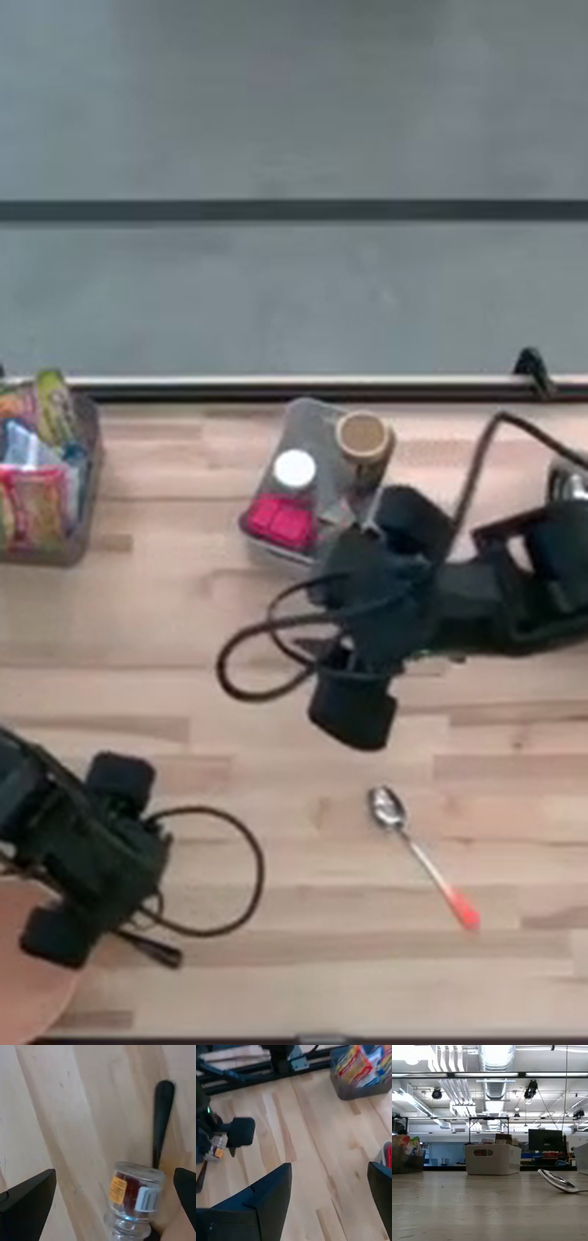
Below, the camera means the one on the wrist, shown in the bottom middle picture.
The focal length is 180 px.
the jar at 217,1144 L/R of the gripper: Left.
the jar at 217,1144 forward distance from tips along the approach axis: 30 centimeters.
